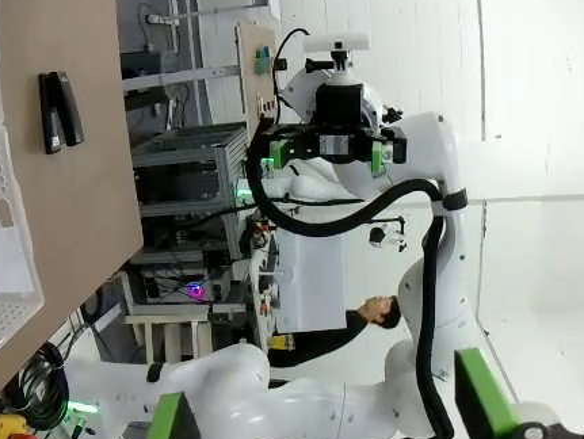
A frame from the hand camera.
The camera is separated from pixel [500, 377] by 3.70 m.
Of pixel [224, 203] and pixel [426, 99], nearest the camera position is pixel [224, 203].
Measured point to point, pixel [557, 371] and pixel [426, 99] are 2.55 m apart.
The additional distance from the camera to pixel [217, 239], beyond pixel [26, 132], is 2.18 m.
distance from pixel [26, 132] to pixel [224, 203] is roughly 1.82 m
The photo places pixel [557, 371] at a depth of 3.62 m.
